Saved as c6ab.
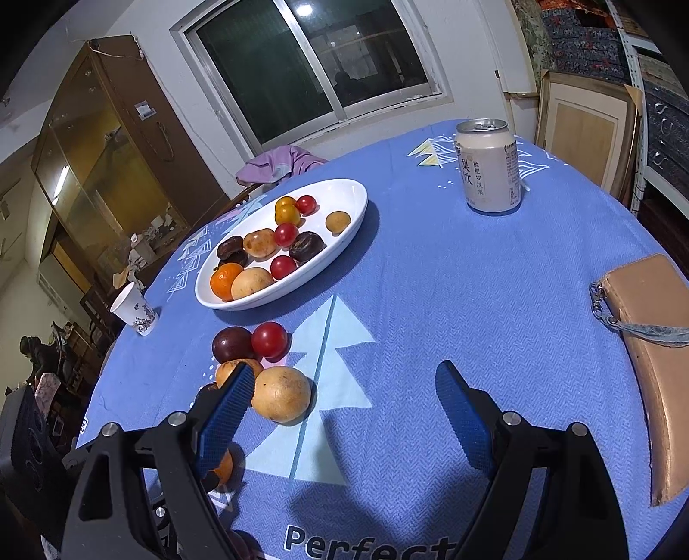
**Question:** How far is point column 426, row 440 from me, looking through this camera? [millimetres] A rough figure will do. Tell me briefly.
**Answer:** Maybe 129 millimeters.

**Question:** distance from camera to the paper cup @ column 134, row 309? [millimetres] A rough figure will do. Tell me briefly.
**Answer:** 354 millimeters.

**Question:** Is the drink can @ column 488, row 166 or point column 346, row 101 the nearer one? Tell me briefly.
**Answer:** Should be the drink can @ column 488, row 166.

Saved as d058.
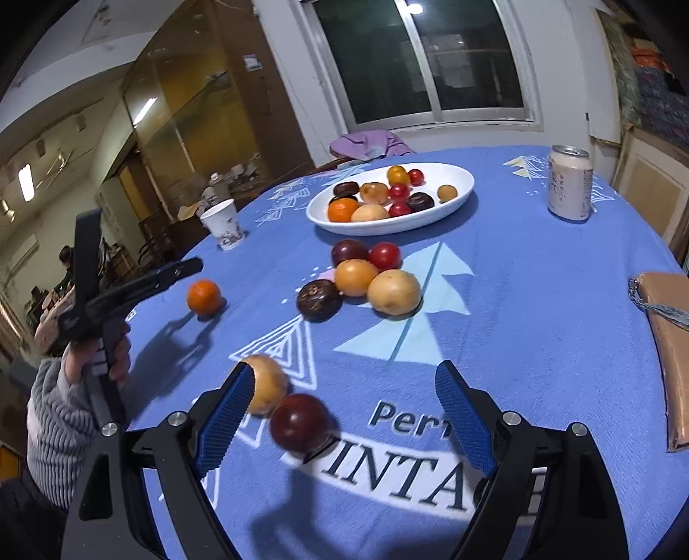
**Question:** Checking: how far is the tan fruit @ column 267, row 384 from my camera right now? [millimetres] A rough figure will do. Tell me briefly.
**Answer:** The depth is 169 millimeters.

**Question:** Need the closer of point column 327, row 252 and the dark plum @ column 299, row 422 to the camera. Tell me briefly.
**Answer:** The dark plum @ column 299, row 422, it seems.

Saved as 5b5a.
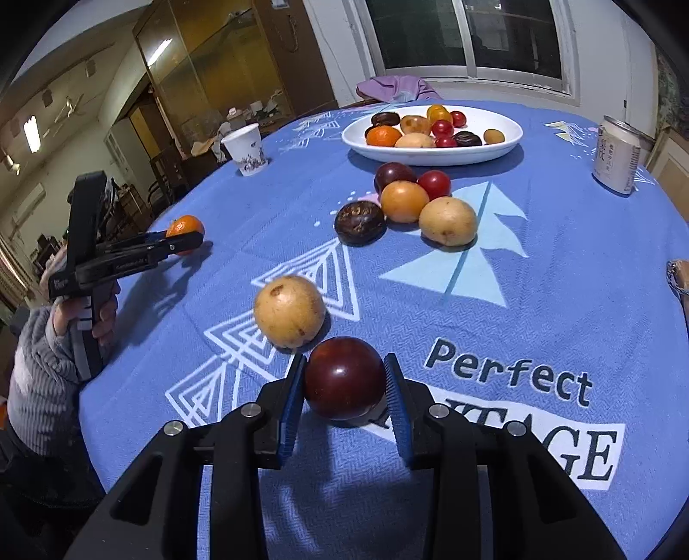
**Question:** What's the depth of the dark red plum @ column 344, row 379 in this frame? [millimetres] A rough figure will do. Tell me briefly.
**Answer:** Roughly 104 millimeters from the viewpoint.

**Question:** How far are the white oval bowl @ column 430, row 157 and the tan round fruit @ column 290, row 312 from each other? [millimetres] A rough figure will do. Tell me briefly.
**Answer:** Around 210 millimeters.

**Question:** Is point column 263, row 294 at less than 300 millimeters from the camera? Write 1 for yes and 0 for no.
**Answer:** 1

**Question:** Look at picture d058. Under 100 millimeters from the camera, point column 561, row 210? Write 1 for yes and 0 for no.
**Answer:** 0

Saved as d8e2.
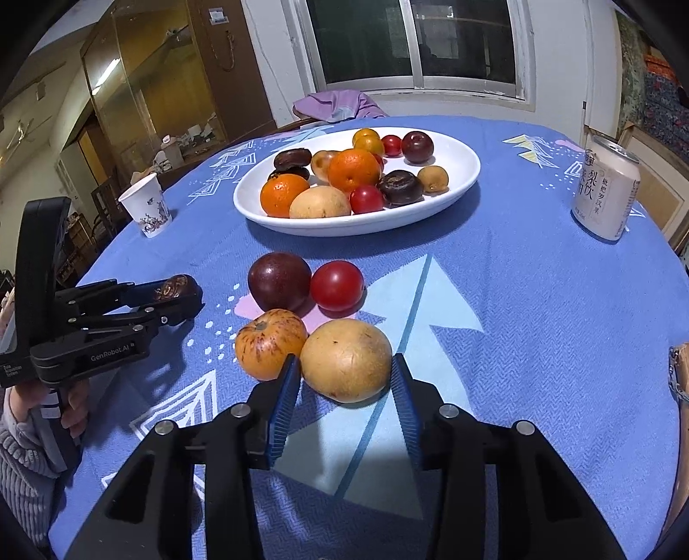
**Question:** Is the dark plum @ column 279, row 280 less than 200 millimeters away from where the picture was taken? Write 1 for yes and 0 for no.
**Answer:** 1

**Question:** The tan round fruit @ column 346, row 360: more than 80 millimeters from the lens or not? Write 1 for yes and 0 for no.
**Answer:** 1

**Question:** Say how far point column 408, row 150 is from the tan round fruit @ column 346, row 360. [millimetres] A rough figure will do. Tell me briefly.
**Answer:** Around 255 millimeters, point to point.

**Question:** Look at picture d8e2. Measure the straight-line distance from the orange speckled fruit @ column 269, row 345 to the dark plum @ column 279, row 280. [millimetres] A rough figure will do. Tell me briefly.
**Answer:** 40 millimeters or so.

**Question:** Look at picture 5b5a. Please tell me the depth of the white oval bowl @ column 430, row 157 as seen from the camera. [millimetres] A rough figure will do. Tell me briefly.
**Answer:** Roughly 235 millimeters from the viewpoint.

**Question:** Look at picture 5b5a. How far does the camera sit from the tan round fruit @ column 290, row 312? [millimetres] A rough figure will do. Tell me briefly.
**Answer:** The camera is 145 millimeters from the tan round fruit @ column 290, row 312.

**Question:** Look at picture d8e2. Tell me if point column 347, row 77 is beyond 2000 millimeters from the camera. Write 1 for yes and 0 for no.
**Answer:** 0

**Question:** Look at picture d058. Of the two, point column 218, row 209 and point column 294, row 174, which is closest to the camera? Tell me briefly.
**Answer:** Looks like point column 218, row 209.

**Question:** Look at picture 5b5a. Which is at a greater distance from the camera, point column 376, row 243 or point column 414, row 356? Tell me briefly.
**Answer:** Point column 376, row 243 is the more distant one.

